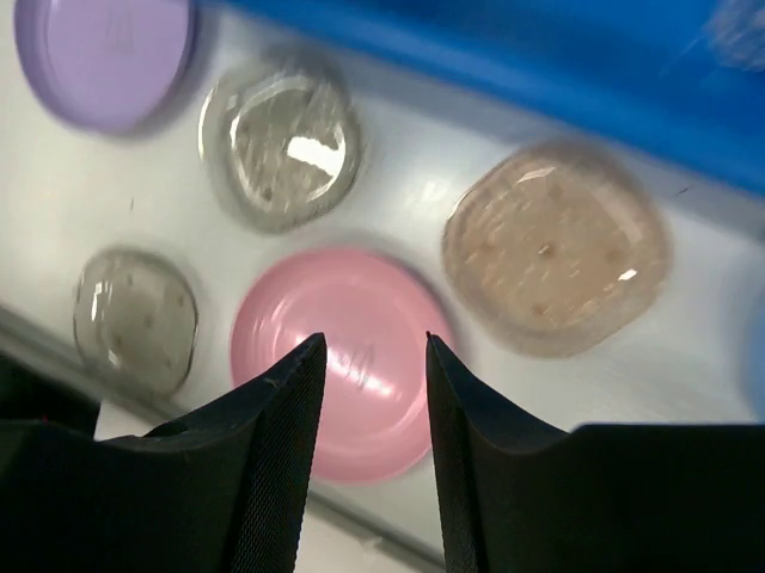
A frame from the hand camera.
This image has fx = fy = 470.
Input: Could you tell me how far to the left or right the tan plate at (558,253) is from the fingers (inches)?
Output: 4.9 inches to the right.
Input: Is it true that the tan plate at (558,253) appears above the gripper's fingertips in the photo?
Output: Yes.
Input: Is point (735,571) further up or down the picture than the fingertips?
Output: Down.
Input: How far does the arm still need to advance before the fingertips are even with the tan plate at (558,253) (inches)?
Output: About 6.1 inches.
